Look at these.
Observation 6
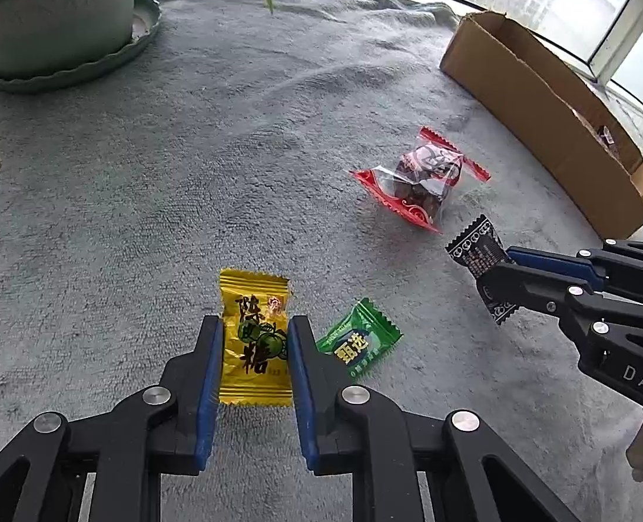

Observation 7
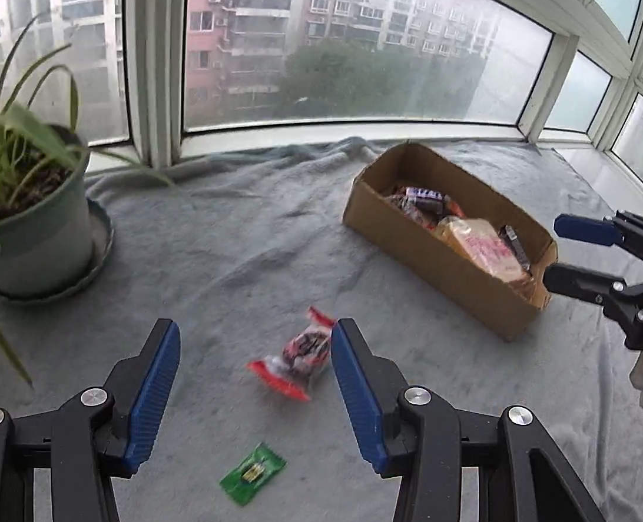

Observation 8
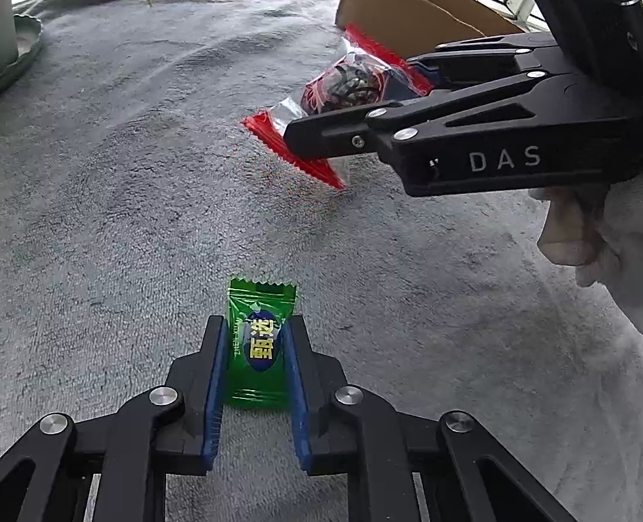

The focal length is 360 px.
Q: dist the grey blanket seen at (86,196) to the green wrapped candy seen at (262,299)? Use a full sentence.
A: The 3D distance between the grey blanket seen at (86,196) and the green wrapped candy seen at (262,299) comes to 92 mm.
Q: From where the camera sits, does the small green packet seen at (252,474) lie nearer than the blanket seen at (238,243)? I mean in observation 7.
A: yes
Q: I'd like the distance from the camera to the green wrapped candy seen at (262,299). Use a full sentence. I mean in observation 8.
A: The camera sees the green wrapped candy seen at (262,299) at a depth of 124 mm.
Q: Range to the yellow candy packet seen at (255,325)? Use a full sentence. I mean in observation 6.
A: The camera is separated from the yellow candy packet seen at (255,325) by 120 mm.
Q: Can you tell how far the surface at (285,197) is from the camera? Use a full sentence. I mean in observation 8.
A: The picture puts the surface at (285,197) at a depth of 163 mm.
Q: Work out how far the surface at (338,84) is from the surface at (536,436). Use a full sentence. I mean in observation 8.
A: The real-world distance between the surface at (338,84) and the surface at (536,436) is approximately 189 mm.
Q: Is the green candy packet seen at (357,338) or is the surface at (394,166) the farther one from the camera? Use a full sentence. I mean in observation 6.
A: When the green candy packet seen at (357,338) and the surface at (394,166) are compared by camera distance, the farther is the surface at (394,166).
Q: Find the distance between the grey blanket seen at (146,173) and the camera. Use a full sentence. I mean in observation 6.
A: The grey blanket seen at (146,173) is at a depth of 158 mm.
